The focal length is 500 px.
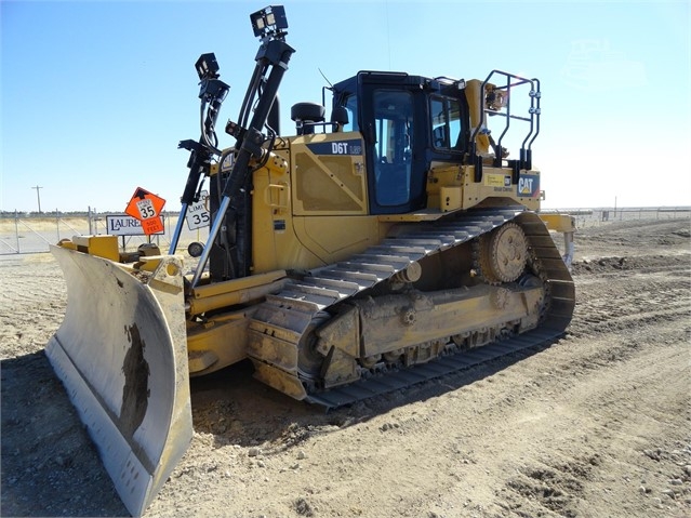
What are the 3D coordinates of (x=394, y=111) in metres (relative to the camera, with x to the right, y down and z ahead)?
(0.58, -1.74, 5.89)

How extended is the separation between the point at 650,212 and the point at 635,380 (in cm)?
7048

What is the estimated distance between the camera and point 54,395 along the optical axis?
4.55 metres

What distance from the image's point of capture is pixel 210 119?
5848mm

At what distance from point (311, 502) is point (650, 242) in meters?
20.5

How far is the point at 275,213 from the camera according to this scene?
5152 mm

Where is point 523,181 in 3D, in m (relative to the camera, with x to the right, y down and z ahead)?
(2.55, -1.11, 7.12)

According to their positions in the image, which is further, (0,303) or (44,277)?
(44,277)

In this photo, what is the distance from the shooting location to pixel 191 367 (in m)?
4.29

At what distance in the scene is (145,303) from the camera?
335 cm

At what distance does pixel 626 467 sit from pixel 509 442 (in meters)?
0.76

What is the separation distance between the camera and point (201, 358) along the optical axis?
4.34 metres

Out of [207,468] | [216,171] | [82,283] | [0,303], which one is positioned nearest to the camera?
[207,468]

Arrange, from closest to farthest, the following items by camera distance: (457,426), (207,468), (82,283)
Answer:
(207,468) → (457,426) → (82,283)

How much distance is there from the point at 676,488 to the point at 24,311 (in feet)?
29.2

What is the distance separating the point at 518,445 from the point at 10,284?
11467 millimetres

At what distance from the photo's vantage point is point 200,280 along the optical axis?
547 centimetres

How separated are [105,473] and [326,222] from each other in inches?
127

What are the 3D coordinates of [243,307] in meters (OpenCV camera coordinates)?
(-1.01, 0.48, 4.92)

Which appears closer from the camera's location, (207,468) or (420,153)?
(207,468)

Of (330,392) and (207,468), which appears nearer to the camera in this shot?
(207,468)

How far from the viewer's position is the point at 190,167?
6.39 meters

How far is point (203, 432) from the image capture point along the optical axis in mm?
3877
